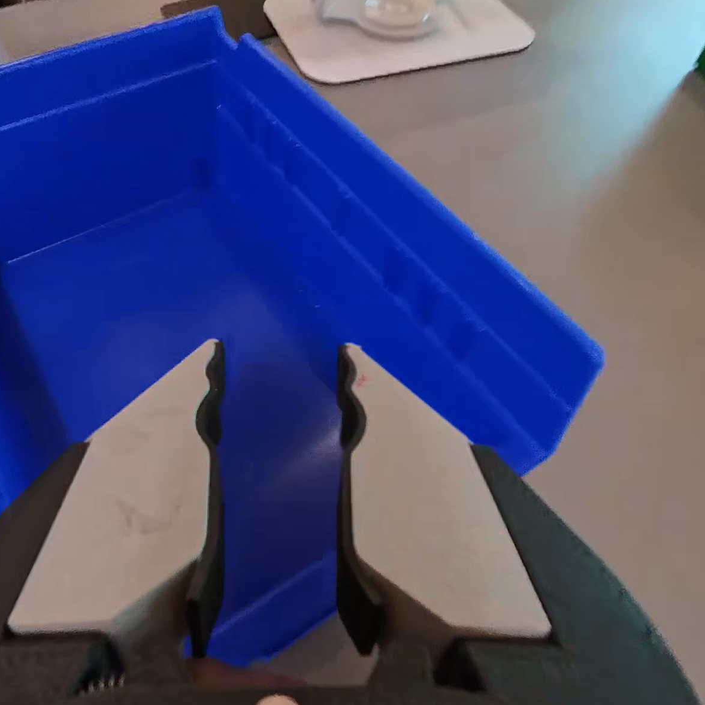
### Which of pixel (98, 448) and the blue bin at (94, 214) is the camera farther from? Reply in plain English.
Between pixel (98, 448) and the blue bin at (94, 214), the one lying at greater depth is the blue bin at (94, 214).

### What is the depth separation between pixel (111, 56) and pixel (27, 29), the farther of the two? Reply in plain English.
How much farther pixel (27, 29) is than pixel (111, 56) from the camera: 18.7 centimetres.

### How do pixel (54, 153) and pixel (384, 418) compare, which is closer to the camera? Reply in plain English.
Depth-wise, of pixel (54, 153) and pixel (384, 418), the nearer is pixel (384, 418).

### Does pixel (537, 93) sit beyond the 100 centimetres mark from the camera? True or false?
False

